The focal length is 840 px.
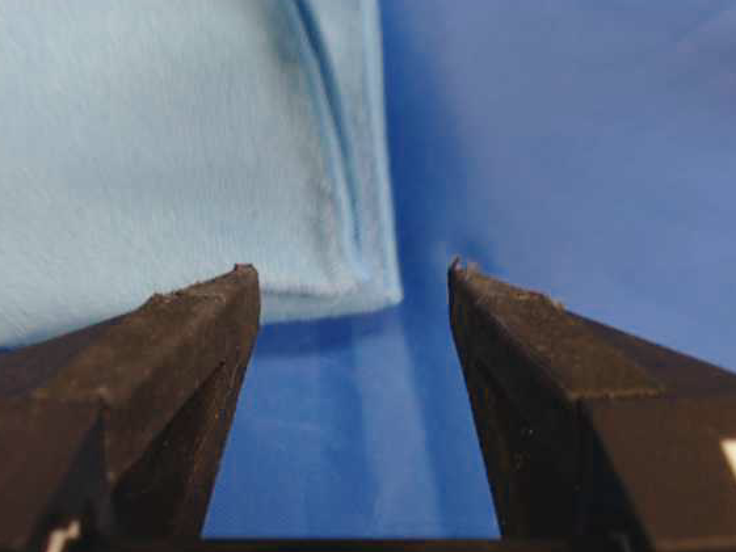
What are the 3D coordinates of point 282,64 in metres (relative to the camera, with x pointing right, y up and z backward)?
(-0.028, 0.069, -0.270)

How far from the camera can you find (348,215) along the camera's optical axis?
25.8 cm

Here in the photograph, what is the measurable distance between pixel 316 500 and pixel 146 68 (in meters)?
0.151

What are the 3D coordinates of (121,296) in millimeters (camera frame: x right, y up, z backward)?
(-74, -6, -249)

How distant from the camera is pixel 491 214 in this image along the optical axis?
0.275 meters

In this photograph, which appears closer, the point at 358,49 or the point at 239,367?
the point at 239,367

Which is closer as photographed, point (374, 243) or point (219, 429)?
point (219, 429)

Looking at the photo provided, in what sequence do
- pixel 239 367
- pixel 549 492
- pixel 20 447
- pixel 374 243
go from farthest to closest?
1. pixel 374 243
2. pixel 239 367
3. pixel 549 492
4. pixel 20 447

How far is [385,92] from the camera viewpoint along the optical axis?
283 mm

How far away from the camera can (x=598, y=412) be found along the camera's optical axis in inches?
3.60

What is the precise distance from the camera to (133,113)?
270mm

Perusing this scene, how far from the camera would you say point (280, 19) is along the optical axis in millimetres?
273

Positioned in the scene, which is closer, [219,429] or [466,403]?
[219,429]

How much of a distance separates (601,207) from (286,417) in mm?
123

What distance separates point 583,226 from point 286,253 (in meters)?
0.098

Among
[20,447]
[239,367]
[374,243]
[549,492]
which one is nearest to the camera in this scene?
[20,447]

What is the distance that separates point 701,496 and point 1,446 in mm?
71

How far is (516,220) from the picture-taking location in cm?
27.5

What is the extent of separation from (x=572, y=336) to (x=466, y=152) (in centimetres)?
17.1

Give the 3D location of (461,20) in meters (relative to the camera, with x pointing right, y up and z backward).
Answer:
(0.032, 0.089, -0.289)

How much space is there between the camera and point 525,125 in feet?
0.924

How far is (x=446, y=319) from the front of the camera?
268 mm

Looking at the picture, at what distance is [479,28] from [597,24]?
0.135 ft
